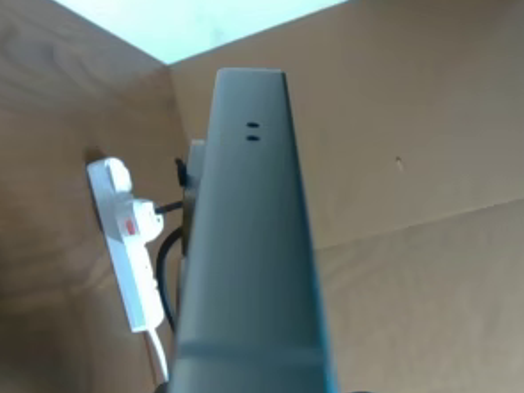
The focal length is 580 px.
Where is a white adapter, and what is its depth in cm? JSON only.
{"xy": [130, 219], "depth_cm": 65.1}
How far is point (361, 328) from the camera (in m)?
1.006
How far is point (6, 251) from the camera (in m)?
0.490
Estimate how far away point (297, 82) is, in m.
1.024
